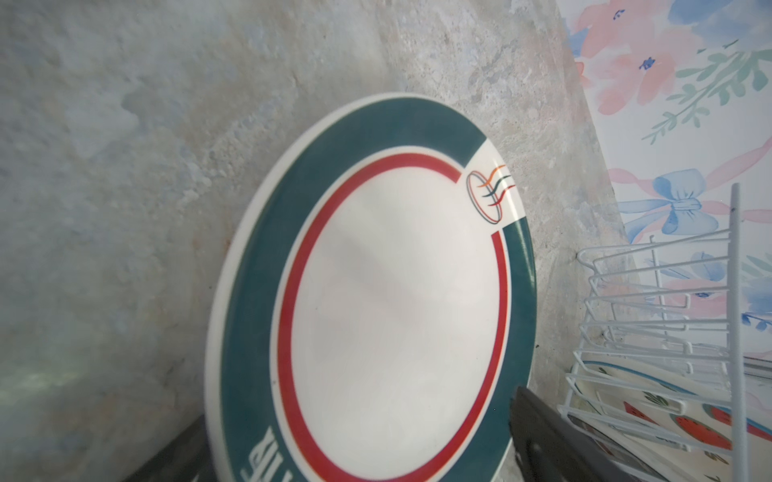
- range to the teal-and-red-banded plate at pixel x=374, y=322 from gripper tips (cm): 3.4
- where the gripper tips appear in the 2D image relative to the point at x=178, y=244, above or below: below
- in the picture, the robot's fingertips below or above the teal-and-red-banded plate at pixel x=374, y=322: below
